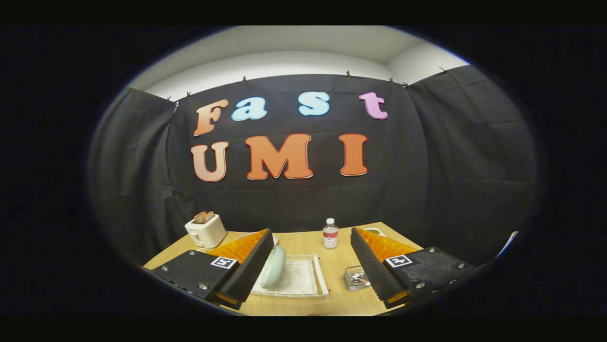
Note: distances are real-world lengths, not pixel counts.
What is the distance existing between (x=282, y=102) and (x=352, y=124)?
0.424m

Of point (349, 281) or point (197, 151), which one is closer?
point (349, 281)

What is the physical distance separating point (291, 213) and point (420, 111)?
1171mm

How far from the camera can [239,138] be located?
791 mm

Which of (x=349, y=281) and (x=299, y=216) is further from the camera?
(x=299, y=216)

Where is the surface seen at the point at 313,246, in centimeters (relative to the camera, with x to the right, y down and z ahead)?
(2.5, 36.9, 65.6)

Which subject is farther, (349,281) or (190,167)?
(190,167)

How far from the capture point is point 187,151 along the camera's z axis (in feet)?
2.602

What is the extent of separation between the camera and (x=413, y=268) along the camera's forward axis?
0.055 metres

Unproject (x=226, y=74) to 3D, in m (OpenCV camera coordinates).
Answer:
(-0.587, -0.849, 0.761)

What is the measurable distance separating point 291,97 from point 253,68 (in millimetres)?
448

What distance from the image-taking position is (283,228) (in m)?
0.838

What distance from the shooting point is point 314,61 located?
0.808m

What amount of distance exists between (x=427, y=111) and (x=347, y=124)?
2.031 ft

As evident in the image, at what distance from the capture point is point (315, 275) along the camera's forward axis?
0.435 m

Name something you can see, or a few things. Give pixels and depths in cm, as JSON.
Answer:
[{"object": "plate", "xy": [273, 266], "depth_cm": 32.9}, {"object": "dish rack", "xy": [308, 280], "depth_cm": 39.8}]

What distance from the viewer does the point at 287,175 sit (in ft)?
2.686

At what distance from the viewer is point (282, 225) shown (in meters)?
0.837
